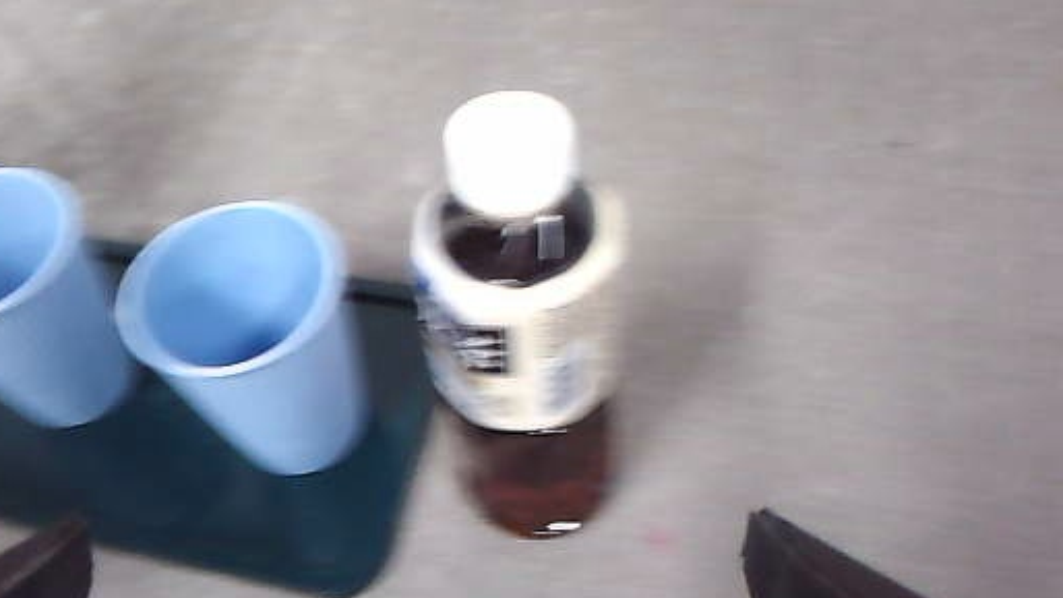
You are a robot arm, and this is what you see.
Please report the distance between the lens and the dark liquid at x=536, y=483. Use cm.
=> Roughly 35.2 cm.
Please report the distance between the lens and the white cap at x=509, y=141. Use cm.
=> Roughly 24.7 cm.
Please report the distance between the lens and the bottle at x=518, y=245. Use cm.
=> Roughly 25.7 cm.
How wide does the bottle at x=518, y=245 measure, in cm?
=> Roughly 5.9 cm.
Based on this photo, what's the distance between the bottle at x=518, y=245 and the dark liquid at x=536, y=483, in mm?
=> Roughly 127 mm.
